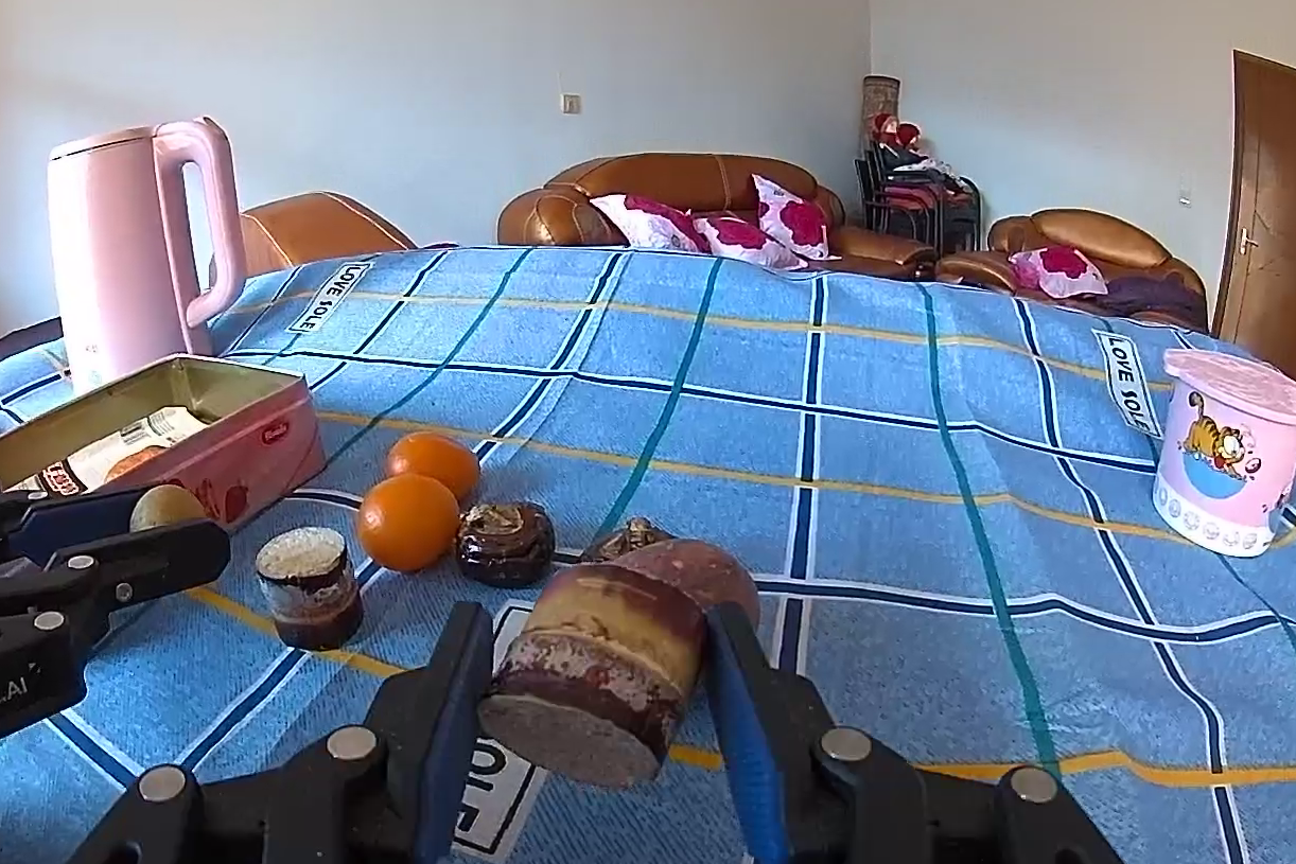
If the gripper always grabs whichever remaining object is closest to the camera, would it grab the pink kettle earlier than the orange near column 410, row 516?
A. yes
B. no
B. no
If the image is revealed gradually from the bottom up, which of the pink kettle or the orange near column 410, row 516 appears last?
A. the orange
B. the pink kettle
B. the pink kettle
In a top-bottom mirrored copy of this photo, which side shows the pink kettle, left or right?
A. left
B. right
A. left
Going straight to the orange near column 410, row 516 from the pink kettle, does the wrist move toward the image's left or right side?
A. right
B. left
A. right
Adding atmospheric haze in post, where far objects fade toward gray, which of the pink kettle or the orange near column 410, row 516 would fade more toward gray?
A. the pink kettle
B. the orange
A. the pink kettle
